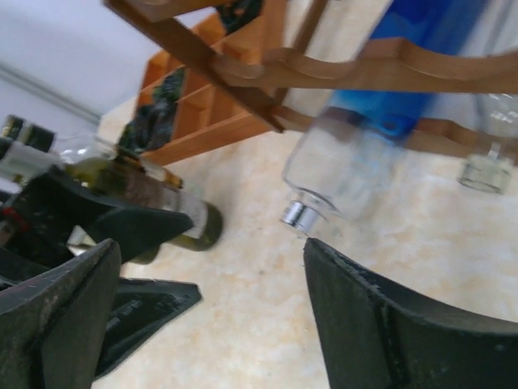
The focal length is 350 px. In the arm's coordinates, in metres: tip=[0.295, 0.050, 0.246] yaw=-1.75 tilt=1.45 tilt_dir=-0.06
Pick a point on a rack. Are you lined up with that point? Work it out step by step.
Rack: at (394, 65)
Where the gripper would land if lowered straight down: (406, 322)
Error right in the picture ≈ 0.076 m (as if seen from straight overhead; perspective puts the point's pixel left of the landing spot)
Error up in the picture ≈ 0.124 m
Picture right, in the arm's axes = (cos(yaw), sin(yaw)) = (cos(-1.75), sin(-1.75)) = (-0.178, -0.984)
Picture up, in the arm's axes = (-sin(yaw), cos(yaw)) = (0.984, -0.178)
Move = error right · picture right + error up · picture up = 0.076 · (-0.178, -0.984) + 0.124 · (0.984, -0.178) = (0.108, -0.097) m
Target = tip + move = (0.295, 0.050) + (0.108, -0.097) = (0.403, -0.047) m
Distance to move = √(0.108² + (-0.097)²) = 0.145 m
Lined up (within 0.02 m)? 0.145 ≥ 0.02, so no
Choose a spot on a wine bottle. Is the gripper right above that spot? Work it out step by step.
Wine bottle: at (23, 131)
Where the gripper would land if lowered straight down: (406, 322)
Error right in the picture ≈ -0.283 m
Error up in the picture ≈ 0.213 m
Picture right, in the arm's axes = (cos(yaw), sin(yaw)) = (cos(-1.75), sin(-1.75)) = (-0.178, -0.984)
Picture up, in the arm's axes = (-sin(yaw), cos(yaw)) = (0.984, -0.178)
Move = error right · picture right + error up · picture up = -0.283 · (-0.178, -0.984) + 0.213 · (0.984, -0.178) = (0.260, 0.241) m
Target = tip + move = (0.295, 0.050) + (0.260, 0.241) = (0.555, 0.291) m
Distance to move = √(0.260² + 0.241²) = 0.355 m
Lined up (within 0.02 m)? 0.355 ≥ 0.02, so no
